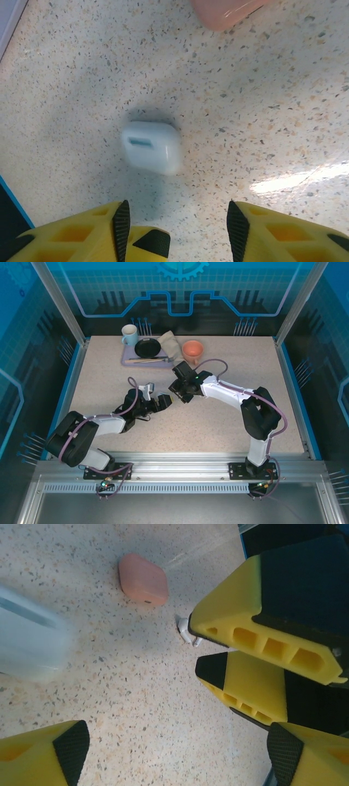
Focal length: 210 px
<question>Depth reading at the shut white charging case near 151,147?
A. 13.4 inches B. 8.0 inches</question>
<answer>B.</answer>
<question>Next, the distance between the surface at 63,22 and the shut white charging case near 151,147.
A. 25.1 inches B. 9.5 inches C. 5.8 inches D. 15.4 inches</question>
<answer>C.</answer>
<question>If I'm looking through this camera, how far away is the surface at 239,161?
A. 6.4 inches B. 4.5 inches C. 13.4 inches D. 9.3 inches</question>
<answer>A.</answer>
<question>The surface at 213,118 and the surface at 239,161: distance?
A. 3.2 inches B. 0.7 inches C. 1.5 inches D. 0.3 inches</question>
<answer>C.</answer>
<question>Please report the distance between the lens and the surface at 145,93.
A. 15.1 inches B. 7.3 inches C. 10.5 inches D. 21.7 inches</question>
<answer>B.</answer>
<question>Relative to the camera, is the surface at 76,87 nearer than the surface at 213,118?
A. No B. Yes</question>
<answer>A.</answer>
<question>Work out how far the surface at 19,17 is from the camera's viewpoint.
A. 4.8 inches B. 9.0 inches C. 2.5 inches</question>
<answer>B.</answer>
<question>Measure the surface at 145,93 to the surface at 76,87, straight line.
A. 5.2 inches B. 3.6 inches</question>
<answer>B.</answer>
